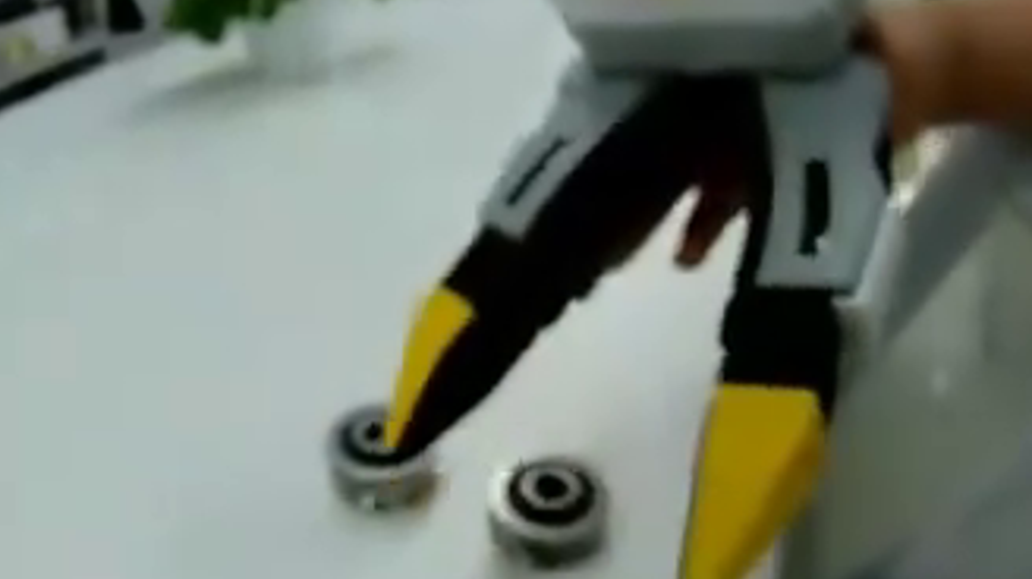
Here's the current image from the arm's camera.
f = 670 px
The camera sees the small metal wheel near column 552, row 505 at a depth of 21.5 centimeters.
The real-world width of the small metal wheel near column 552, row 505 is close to 3.9 centimeters.
